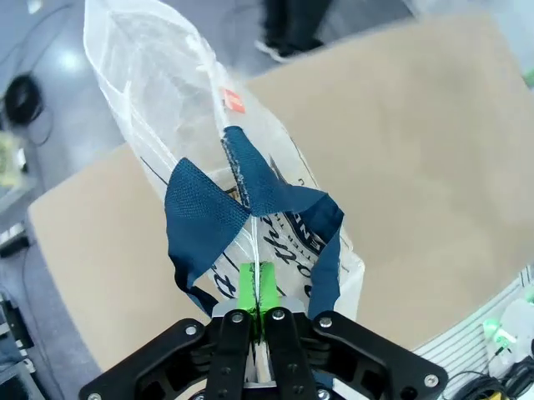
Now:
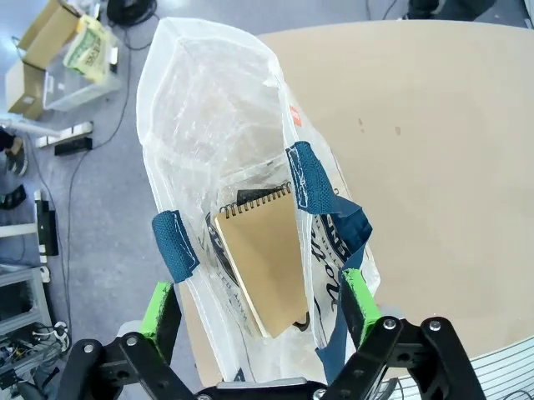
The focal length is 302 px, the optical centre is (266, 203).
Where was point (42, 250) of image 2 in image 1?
[20, 345]
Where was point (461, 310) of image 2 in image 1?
hidden
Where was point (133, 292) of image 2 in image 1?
hidden
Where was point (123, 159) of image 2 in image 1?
hidden
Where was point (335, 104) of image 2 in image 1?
[150, 211]
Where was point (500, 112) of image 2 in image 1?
[304, 159]
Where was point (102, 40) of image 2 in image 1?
[7, 146]
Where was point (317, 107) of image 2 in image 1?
[138, 217]
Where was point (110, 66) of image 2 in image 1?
[21, 167]
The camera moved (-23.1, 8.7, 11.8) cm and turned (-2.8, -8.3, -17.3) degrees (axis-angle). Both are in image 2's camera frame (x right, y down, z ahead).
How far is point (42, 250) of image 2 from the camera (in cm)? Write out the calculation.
Same point in image 1: (20, 345)
Lens distortion: too large to triangulate
Depth ≈ 156.6 cm
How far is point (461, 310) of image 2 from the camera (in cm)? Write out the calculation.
Same point in image 1: hidden, so can't triangulate
Depth ≈ 40.5 cm
